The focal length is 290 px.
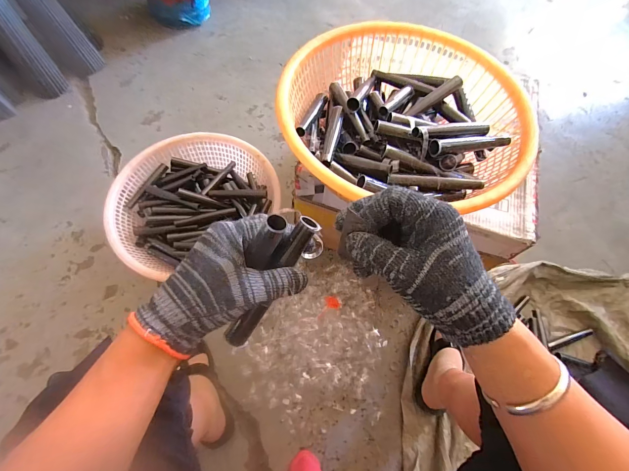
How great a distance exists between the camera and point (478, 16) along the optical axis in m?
1.227

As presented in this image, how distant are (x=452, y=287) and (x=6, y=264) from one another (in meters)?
1.029

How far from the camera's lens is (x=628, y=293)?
0.751m

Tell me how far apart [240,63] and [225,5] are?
359 millimetres

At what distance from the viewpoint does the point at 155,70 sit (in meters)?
1.032

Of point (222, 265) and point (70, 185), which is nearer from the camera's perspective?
point (222, 265)

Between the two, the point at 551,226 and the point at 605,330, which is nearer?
the point at 605,330

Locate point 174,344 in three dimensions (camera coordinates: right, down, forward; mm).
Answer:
(-103, 80, 215)

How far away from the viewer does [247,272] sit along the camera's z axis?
0.758 ft

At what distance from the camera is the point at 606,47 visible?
122.9 centimetres

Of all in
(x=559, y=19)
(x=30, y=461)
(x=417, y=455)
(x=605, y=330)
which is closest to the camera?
(x=30, y=461)

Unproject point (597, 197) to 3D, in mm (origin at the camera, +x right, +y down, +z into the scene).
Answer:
(834, -111, 865)

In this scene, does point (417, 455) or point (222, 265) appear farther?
point (417, 455)

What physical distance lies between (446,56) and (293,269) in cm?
55.1

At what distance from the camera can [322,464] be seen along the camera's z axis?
0.609 meters

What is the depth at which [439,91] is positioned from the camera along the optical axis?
528 millimetres

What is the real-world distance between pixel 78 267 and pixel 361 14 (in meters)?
1.408

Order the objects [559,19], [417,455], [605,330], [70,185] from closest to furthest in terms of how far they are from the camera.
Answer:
[417,455], [605,330], [70,185], [559,19]

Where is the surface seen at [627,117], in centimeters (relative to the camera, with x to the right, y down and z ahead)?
(108.4, -41.0, 101.7)

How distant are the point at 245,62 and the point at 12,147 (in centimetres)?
78.2

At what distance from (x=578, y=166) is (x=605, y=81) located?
450 millimetres

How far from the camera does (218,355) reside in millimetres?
686

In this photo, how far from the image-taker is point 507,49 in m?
1.199
